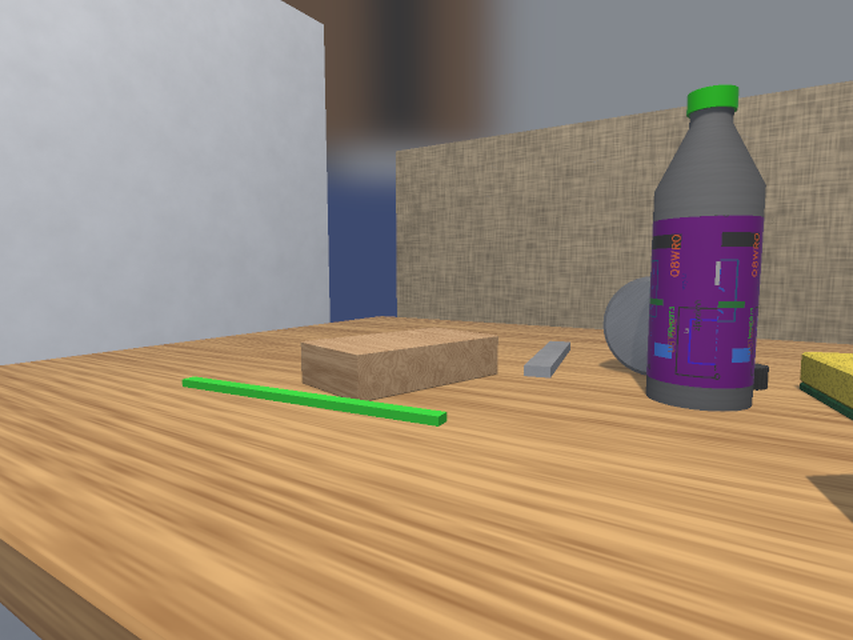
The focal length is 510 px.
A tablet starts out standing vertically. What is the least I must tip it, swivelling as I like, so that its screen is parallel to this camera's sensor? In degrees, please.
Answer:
6°
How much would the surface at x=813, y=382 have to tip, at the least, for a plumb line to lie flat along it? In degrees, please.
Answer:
3°
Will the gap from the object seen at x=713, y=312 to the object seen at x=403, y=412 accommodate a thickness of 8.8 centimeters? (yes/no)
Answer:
Yes
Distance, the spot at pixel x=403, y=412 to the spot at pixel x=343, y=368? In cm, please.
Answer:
7.2 centimeters
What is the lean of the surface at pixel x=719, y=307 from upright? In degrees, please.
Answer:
0°
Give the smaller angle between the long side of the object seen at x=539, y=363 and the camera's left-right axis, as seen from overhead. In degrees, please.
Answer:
68°
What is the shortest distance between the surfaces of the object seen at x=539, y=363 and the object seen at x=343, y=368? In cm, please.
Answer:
2.2 centimeters
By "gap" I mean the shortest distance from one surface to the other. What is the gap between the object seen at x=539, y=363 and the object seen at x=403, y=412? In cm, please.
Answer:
14.8 centimeters
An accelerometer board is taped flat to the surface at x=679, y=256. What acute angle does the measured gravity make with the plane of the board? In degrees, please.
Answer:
0°
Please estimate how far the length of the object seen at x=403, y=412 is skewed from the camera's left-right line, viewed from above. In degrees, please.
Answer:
27°
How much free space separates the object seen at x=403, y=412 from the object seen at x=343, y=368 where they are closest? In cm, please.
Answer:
1.0 centimeters
